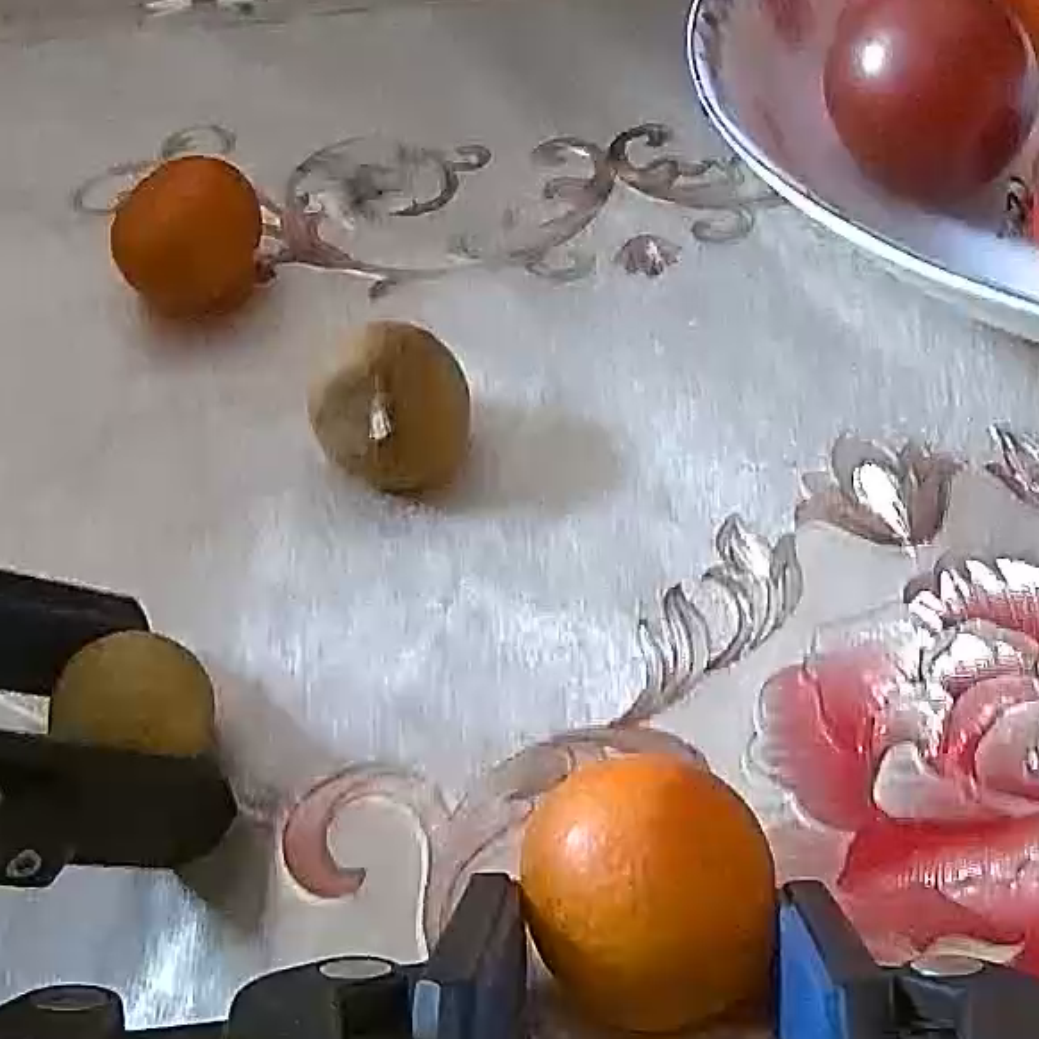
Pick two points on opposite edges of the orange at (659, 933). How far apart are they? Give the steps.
Real size ≈ 3.3 cm
Edges: (617, 754), (684, 1036)
Size in the image = √((684 − 617)² + (1036 − 754)²) = 290 px
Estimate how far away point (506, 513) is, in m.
0.22
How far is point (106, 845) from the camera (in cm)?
15.9
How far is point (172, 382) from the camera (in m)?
0.24
